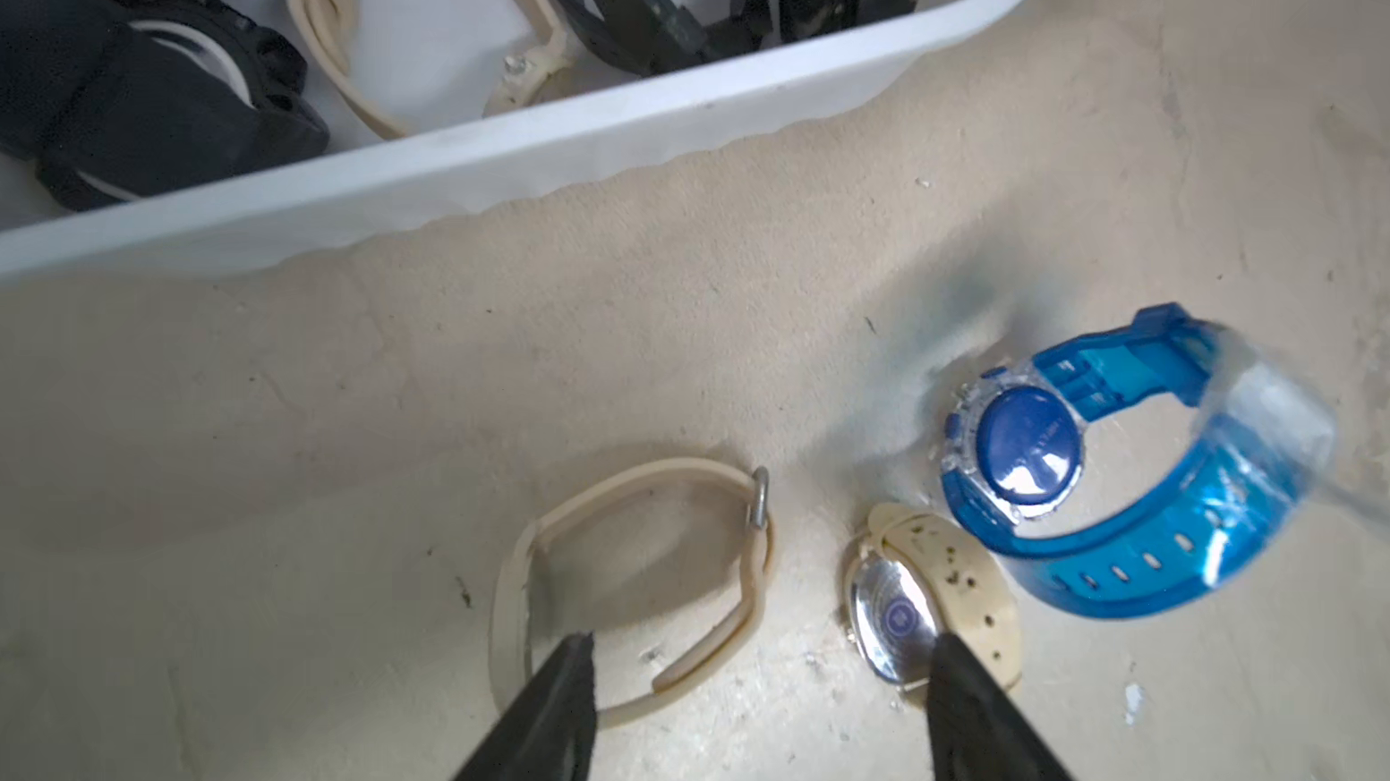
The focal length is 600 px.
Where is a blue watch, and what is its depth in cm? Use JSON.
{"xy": [1154, 556], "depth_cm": 10.6}
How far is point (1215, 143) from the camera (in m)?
0.191
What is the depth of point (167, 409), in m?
0.140
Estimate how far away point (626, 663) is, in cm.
15.1
